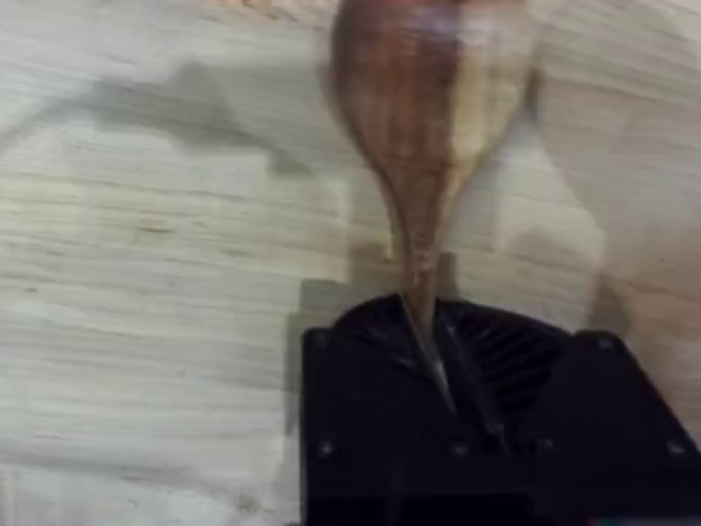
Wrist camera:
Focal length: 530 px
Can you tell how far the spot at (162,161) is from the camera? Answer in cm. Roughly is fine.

19 centimeters, roughly.

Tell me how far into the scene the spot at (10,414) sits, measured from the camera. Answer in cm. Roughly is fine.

19 centimeters or so.

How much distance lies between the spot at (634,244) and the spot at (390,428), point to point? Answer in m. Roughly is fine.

My estimate is 0.16 meters.

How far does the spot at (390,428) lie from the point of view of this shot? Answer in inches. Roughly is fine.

The spot at (390,428) sits about 5 inches away.

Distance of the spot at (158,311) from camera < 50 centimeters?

Yes

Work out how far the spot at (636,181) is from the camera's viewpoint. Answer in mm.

Estimated at 227 millimeters.

